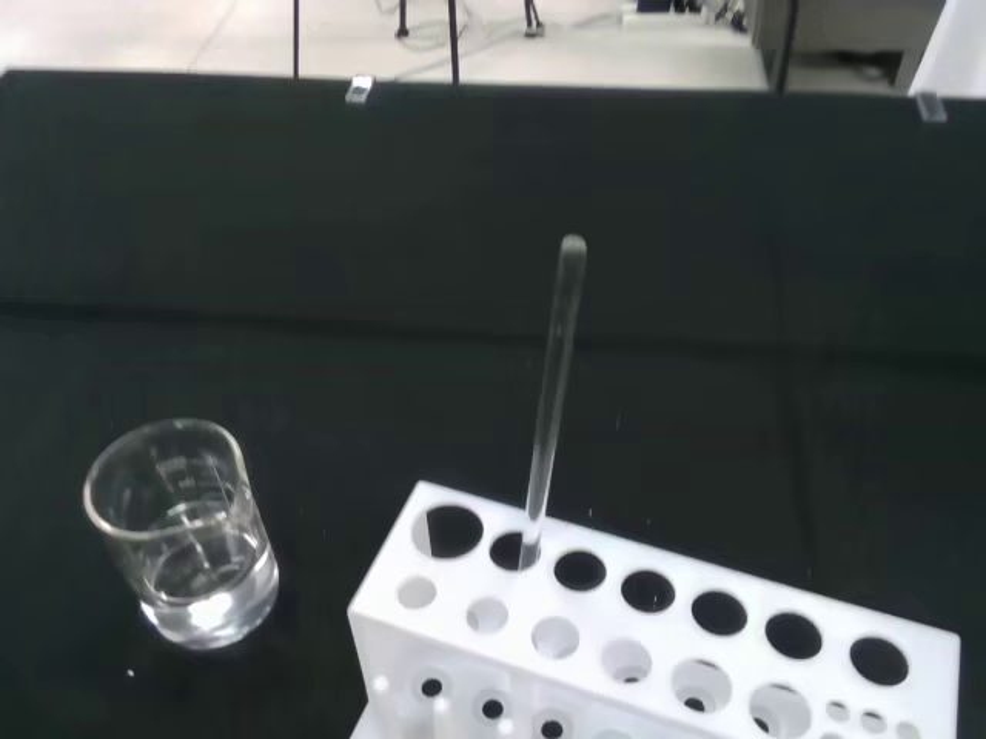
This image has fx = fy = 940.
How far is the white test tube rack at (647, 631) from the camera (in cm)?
36.7
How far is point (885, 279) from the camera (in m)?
0.65
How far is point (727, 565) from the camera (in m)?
0.49
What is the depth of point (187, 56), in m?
2.51
